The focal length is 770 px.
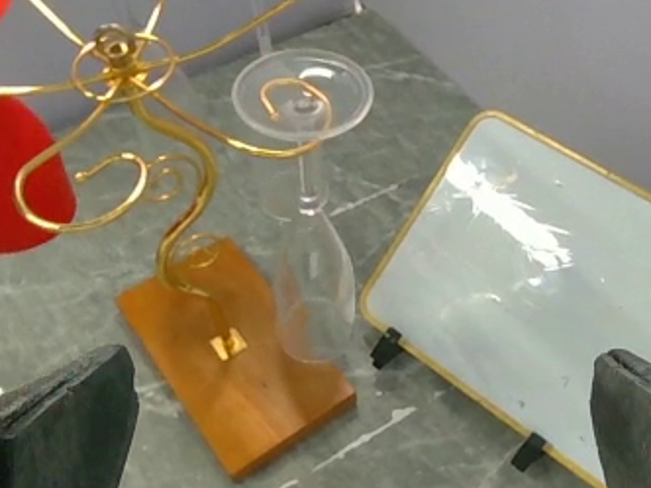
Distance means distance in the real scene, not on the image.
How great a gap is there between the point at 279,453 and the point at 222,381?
0.079m

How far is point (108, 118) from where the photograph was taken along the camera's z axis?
900mm

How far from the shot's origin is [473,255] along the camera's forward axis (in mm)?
633

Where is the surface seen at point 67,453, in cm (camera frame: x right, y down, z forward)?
(-3.8, 3.1, 11.7)

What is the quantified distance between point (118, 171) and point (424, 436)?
44.1 centimetres

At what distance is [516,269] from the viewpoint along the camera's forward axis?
0.614 meters

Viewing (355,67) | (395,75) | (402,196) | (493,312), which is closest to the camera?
(355,67)

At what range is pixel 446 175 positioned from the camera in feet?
2.153

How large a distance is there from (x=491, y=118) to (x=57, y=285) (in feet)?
1.415

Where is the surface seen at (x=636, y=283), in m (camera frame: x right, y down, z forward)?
(0.237, 0.030, 0.569)

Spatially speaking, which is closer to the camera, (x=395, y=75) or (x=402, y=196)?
(x=402, y=196)

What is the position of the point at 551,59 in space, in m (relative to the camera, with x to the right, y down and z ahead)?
(0.214, -0.174, 0.716)

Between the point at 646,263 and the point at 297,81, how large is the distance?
32.7 centimetres

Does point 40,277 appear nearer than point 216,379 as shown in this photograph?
No

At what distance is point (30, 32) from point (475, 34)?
46.8 cm

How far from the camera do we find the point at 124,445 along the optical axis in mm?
144

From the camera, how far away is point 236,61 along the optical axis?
945 millimetres

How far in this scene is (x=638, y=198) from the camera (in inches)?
22.85

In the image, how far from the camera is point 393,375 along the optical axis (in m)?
0.658

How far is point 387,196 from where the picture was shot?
787 millimetres

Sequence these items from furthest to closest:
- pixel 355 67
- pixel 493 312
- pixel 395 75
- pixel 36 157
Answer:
pixel 395 75, pixel 493 312, pixel 36 157, pixel 355 67

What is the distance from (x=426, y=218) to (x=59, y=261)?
14.32 inches

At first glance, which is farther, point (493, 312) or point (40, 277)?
point (40, 277)
